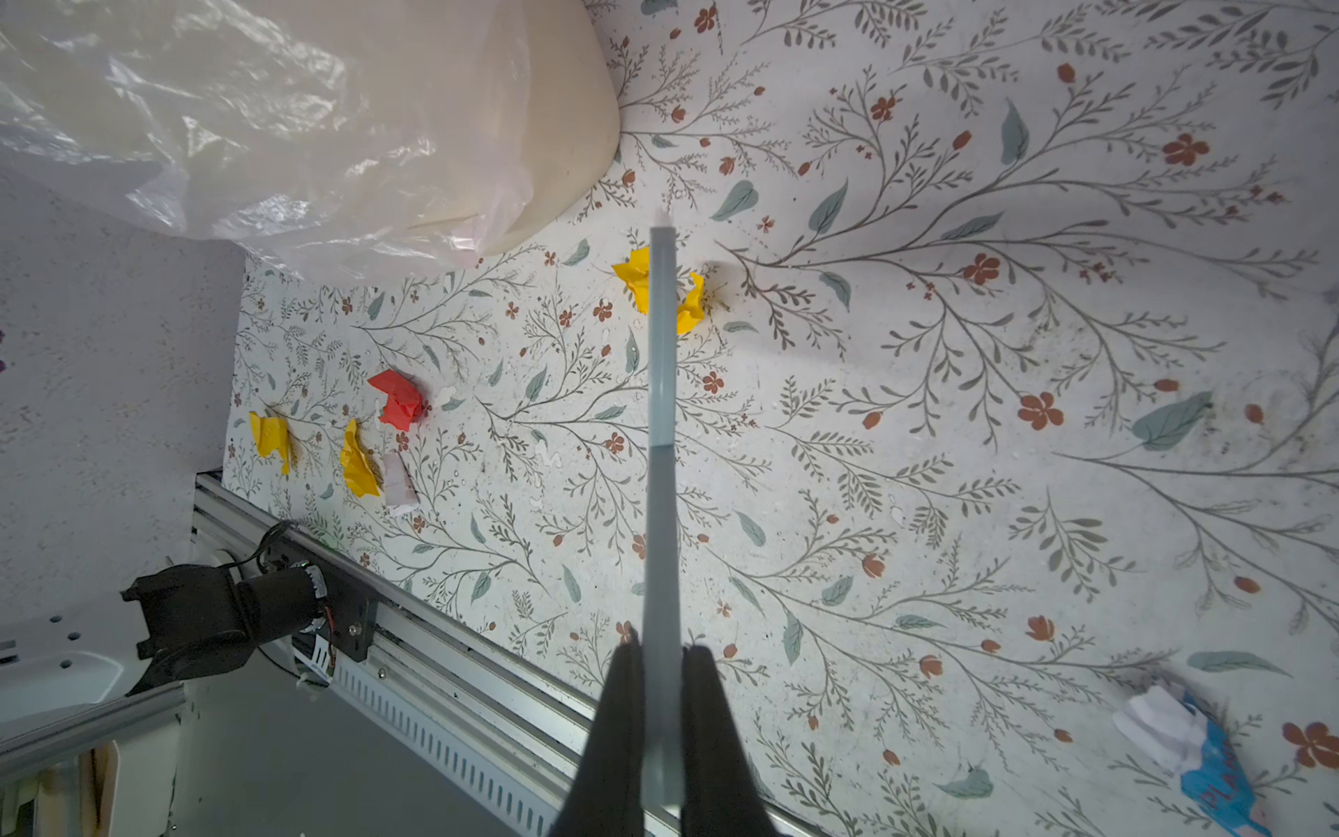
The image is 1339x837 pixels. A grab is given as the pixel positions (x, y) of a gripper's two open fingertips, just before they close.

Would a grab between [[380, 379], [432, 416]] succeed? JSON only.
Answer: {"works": true}

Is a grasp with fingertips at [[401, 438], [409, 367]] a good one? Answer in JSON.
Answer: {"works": true}

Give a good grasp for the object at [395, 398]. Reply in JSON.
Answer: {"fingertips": [[391, 364], [418, 437]]}

